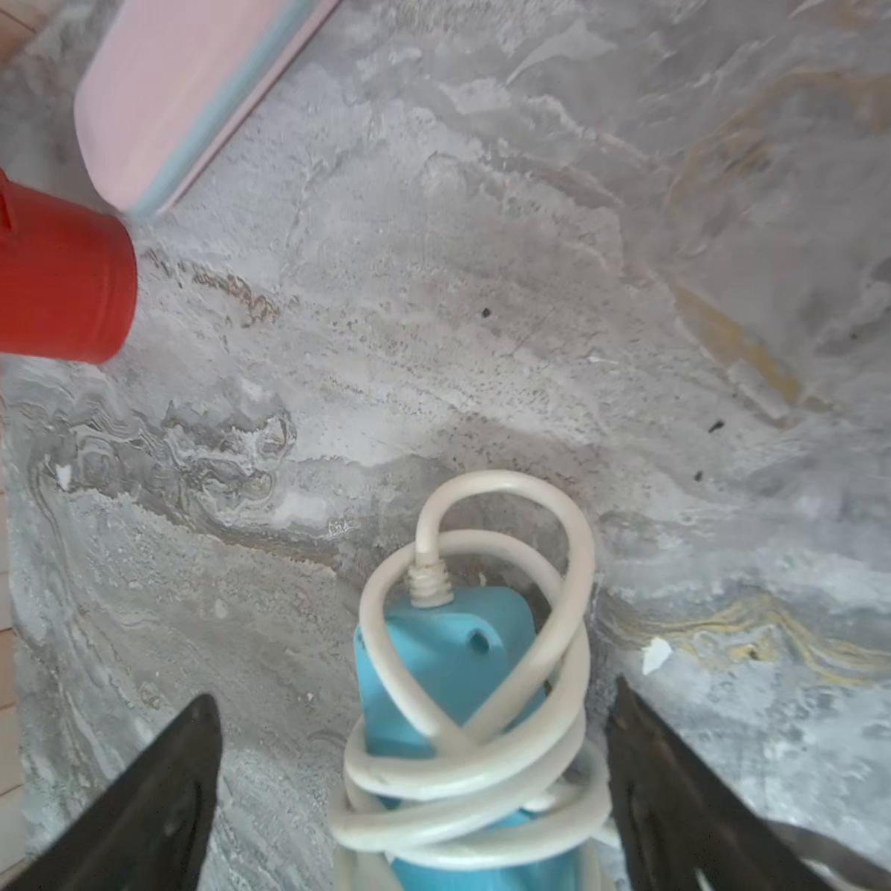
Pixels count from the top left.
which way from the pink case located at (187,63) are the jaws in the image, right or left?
right

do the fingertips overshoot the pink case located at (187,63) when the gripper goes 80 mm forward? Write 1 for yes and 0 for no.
0

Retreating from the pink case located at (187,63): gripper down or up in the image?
down

